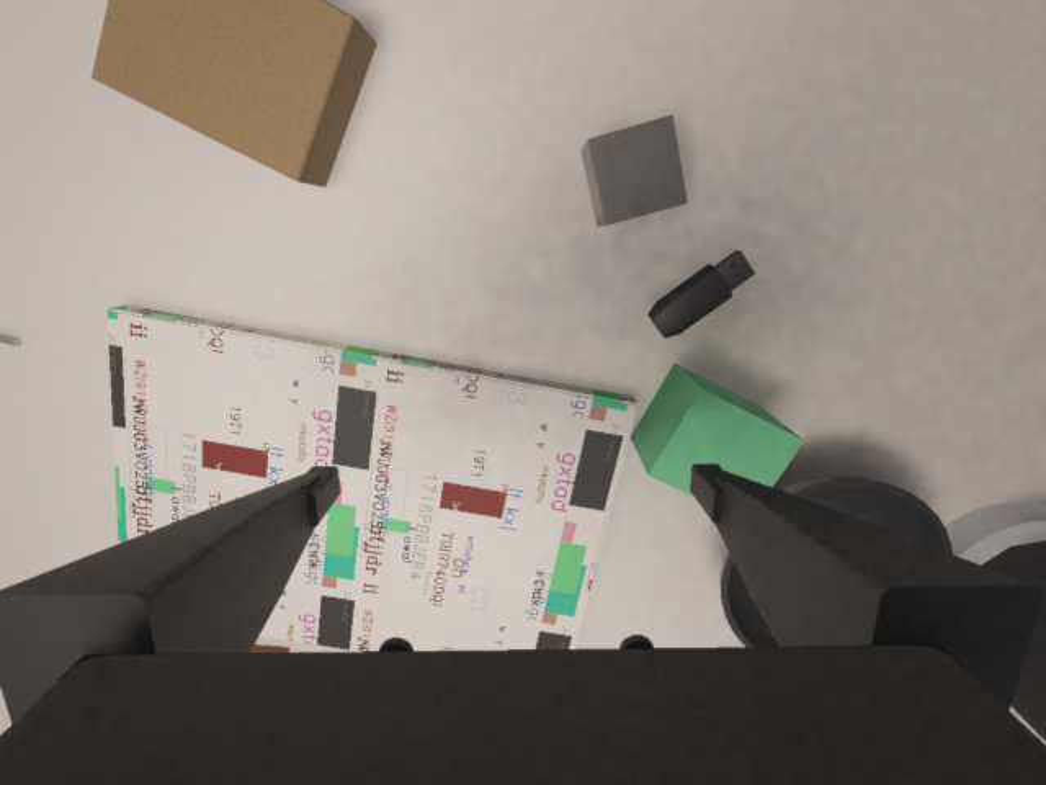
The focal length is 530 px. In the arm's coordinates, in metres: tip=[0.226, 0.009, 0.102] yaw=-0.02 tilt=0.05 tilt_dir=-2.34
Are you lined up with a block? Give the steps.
Block: pixel (710, 434)
Going straight down, the gripper lands at: (521, 401)
Gap right in the image ≈ 0.072 m
Gap up in the image ≈ -0.004 m
Image right, in the arm's axes = (cos(yaw), sin(yaw)) = (cos(-0.02), sin(-0.02)) = (1.000, -0.020)
Image up, in the arm's axes = (-sin(yaw), cos(yaw)) = (0.020, 1.000)
Move = gap right × image right + gap up × image up = 0.072 × (1.000, -0.020) + (-0.004) × (0.020, 1.000) = (0.072, -0.005) m
New position = tip + move = (0.226, 0.009) + (0.072, -0.005) = (0.298, 0.004) m
Distance to move = √(0.072² + (-0.005)²) = 0.072 m
Lined up (within 0.02 m)? 0.072 ≥ 0.02, so no
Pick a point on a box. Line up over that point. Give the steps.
Box: pixel (244, 72)
Going straight down, the gripper lands at: (521, 401)
Gap right in the image ≈ -0.094 m
Gap up in the image ≈ 0.121 m
Image right, in the arm's axes = (cos(yaw), sin(yaw)) = (cos(-0.02), sin(-0.02)) = (1.000, -0.020)
Image up, in the arm's axes = (-sin(yaw), cos(yaw)) = (0.020, 1.000)
Move = gap right × image right + gap up × image up = -0.094 × (1.000, -0.020) + 0.121 × (0.020, 1.000) = (-0.092, 0.123) m
New position = tip + move = (0.226, 0.009) + (-0.092, 0.123) = (0.134, 0.132) m
Distance to move = √((-0.092)² + 0.123²) = 0.154 m
Lined up already (within 0.02 m)? 0.154 ≥ 0.02, so no
